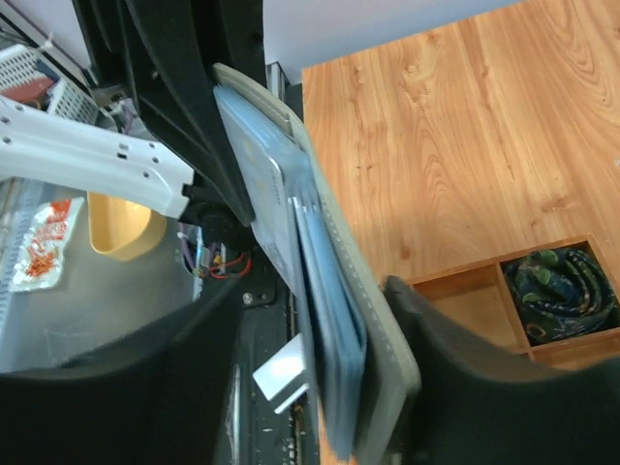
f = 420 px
deeper of the spot at pixel (278, 418) and the spot at pixel (341, 152) - the spot at pixel (341, 152)
deeper of the spot at pixel (401, 176) and the spot at pixel (75, 131) - the spot at pixel (401, 176)
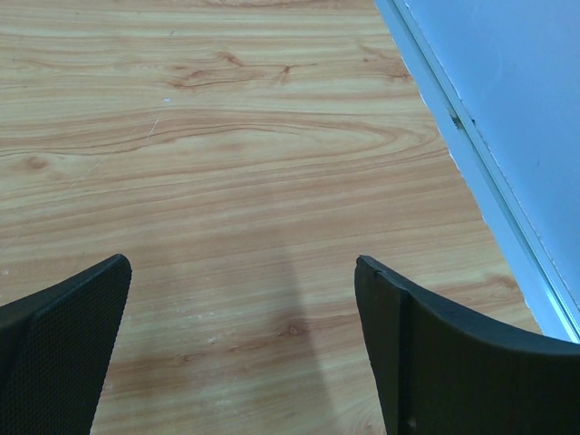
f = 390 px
deeper of the spot at pixel (363, 354) and the spot at pixel (559, 325) - the spot at pixel (559, 325)
deeper of the spot at pixel (505, 132) and the spot at pixel (447, 171) - the spot at pixel (505, 132)
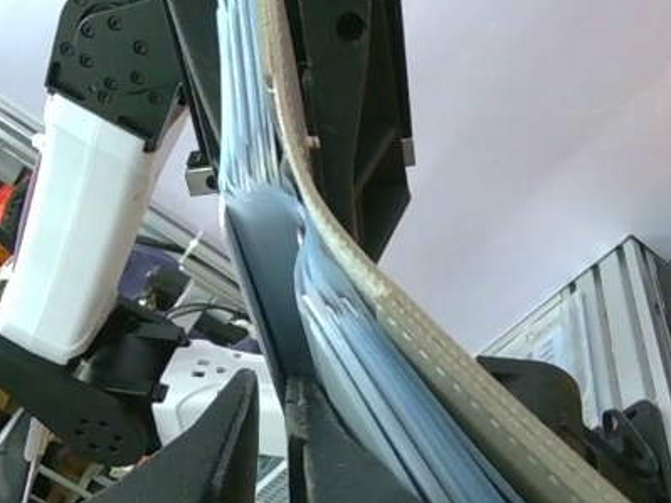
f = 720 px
deeper of the spot at pixel (628, 155) and the spot at pixel (475, 497) - the spot at pixel (628, 155)
deeper of the spot at pixel (433, 15) and the spot at pixel (26, 148) - the spot at pixel (26, 148)
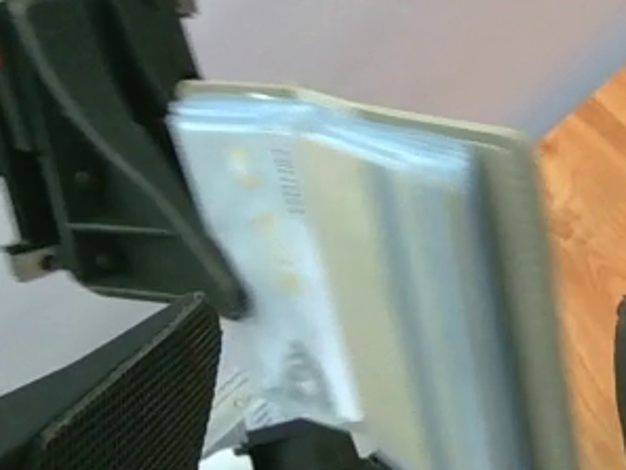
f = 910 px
deeper of the spot at pixel (407, 163) and the spot at pixel (424, 460) - the spot at pixel (424, 460)
deeper of the spot at pixel (186, 462) and the spot at pixel (412, 355) - the spot at pixel (412, 355)
